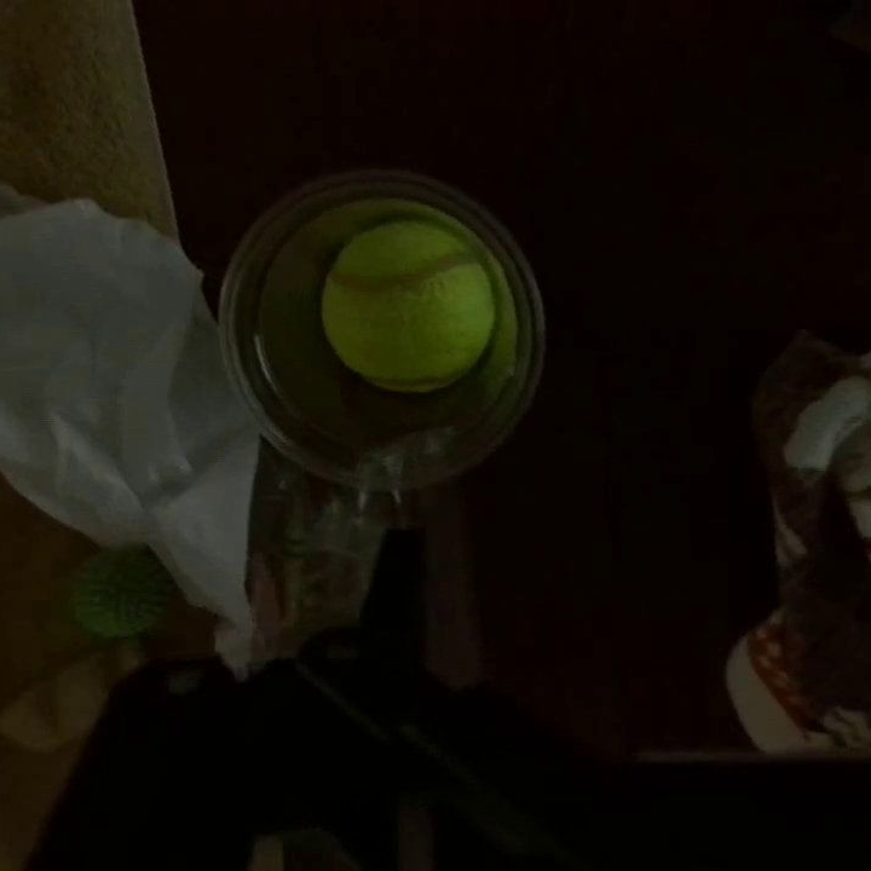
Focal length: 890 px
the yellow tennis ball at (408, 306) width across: 55 mm.
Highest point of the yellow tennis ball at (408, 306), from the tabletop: 94 mm.
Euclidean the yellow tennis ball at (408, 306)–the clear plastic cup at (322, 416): 53 mm.
